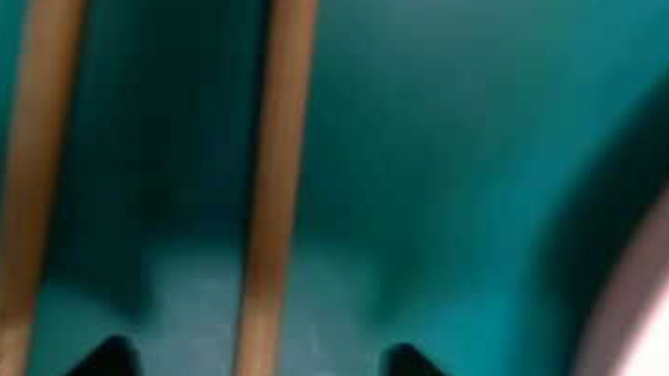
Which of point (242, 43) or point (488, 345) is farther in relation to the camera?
point (488, 345)

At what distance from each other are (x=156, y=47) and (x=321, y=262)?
45mm

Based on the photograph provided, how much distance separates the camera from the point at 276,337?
0.109 meters

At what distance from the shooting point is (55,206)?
3.77 inches

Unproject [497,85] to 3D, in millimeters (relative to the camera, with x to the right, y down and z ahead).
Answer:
(26, -17, 100)

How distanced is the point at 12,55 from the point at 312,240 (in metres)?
0.056

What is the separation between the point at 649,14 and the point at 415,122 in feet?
0.131

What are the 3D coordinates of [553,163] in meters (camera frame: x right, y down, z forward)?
(0.036, -0.004, 0.106)

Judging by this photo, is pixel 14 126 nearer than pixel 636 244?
Yes

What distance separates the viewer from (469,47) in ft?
0.319

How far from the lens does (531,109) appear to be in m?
0.102

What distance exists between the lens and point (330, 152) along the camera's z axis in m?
0.100

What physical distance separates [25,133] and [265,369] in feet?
0.190

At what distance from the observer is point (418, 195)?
10.4 centimetres

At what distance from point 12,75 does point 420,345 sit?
0.083m

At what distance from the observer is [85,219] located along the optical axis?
0.319ft

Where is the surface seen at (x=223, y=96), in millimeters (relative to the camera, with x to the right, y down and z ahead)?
(-17, -14, 94)

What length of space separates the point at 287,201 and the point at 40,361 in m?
0.053

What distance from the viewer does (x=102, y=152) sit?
3.71 inches

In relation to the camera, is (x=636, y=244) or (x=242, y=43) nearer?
(x=242, y=43)

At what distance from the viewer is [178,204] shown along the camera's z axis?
9.9 cm
